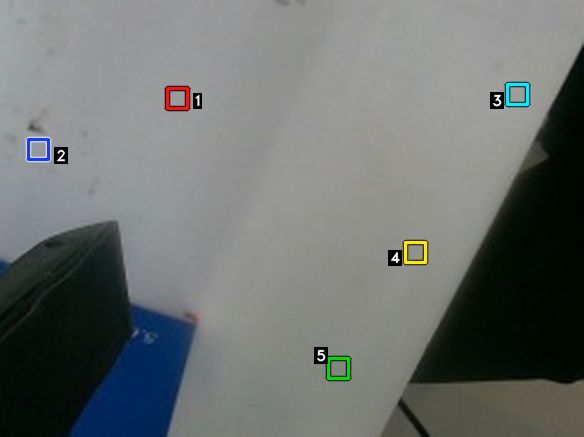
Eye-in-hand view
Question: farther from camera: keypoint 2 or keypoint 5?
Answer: keypoint 5

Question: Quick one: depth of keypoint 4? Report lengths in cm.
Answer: 30.0

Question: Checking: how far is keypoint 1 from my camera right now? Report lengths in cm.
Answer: 26.7

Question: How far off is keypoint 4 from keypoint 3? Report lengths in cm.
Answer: 10.7

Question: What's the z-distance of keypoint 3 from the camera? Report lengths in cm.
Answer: 27.4

